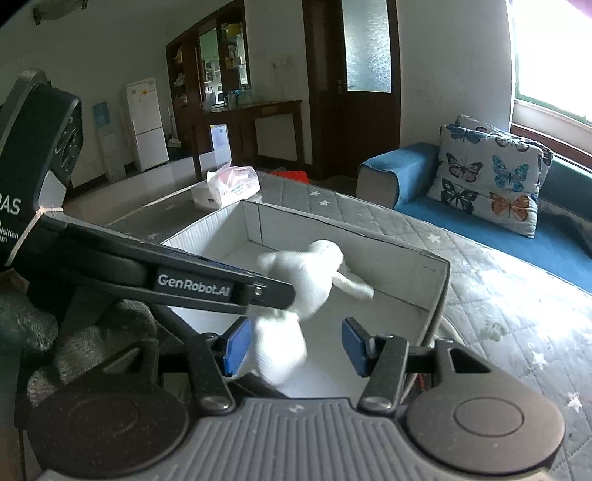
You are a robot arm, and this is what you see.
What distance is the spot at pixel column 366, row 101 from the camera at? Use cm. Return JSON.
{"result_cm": 197.1}
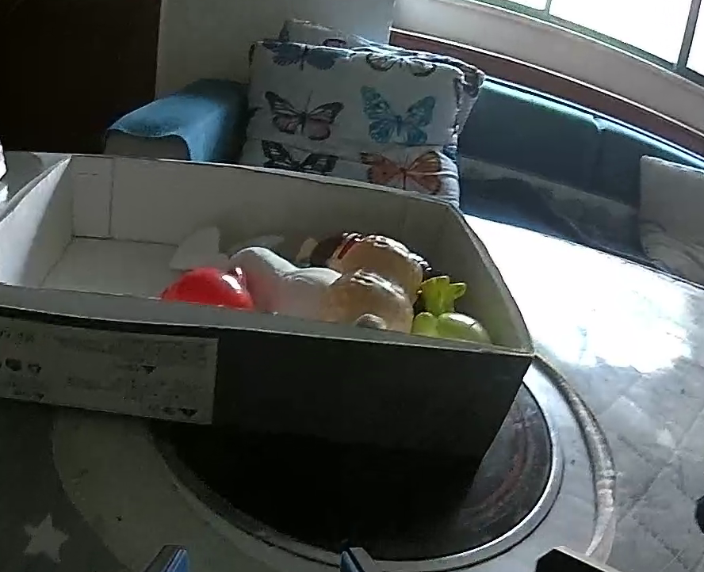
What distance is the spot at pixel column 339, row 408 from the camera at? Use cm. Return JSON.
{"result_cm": 26.6}
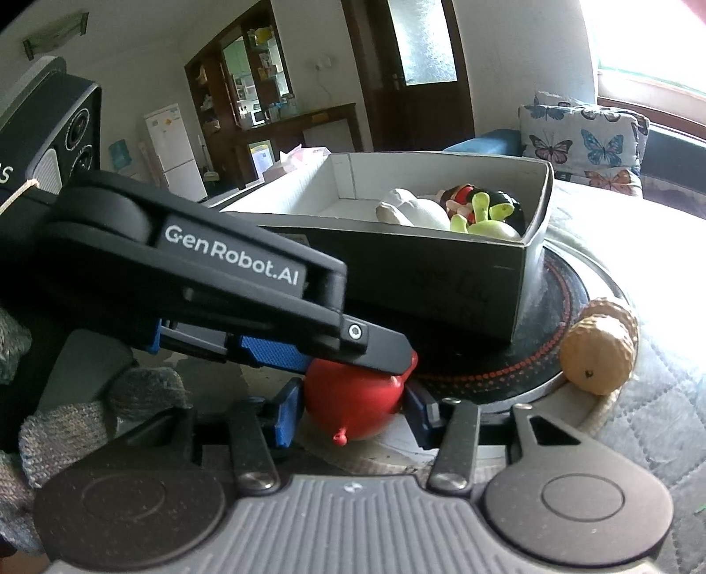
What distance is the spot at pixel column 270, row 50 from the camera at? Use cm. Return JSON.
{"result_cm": 250.5}
